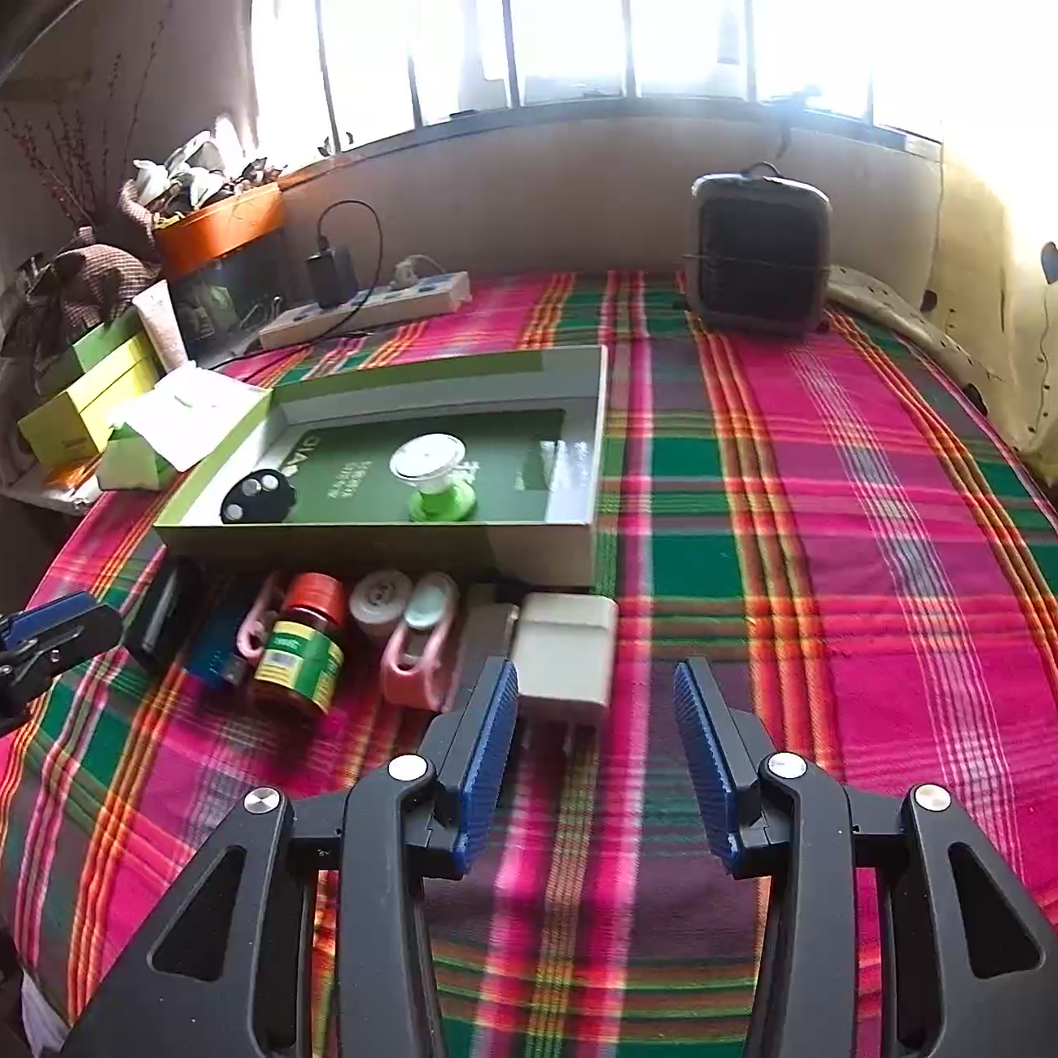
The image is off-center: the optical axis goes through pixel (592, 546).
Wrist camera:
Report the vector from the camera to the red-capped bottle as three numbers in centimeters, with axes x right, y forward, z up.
(-10.2, 15.4, -3.5)

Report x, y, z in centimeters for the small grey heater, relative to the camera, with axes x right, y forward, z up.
(13.0, 32.8, 22.9)

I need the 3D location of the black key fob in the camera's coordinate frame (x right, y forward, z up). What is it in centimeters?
(-18.1, 22.9, 2.6)

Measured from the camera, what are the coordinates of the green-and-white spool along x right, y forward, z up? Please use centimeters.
(-6.8, 20.8, 2.8)

